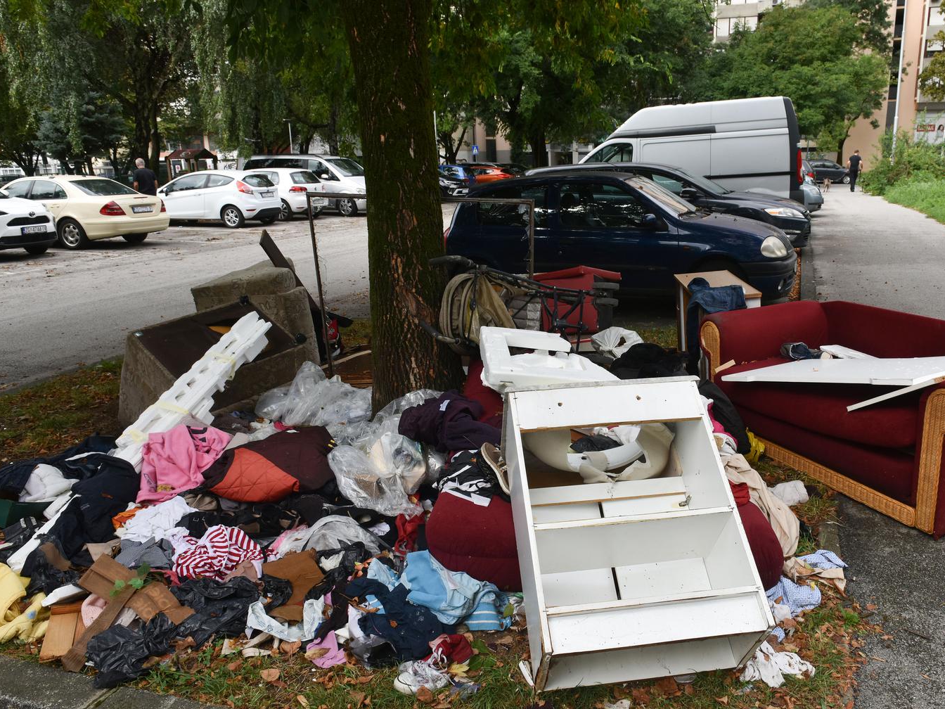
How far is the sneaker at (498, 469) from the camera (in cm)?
341.5
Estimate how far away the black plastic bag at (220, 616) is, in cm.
318.8
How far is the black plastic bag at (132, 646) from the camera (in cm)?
294.6
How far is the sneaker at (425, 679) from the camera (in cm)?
283.2
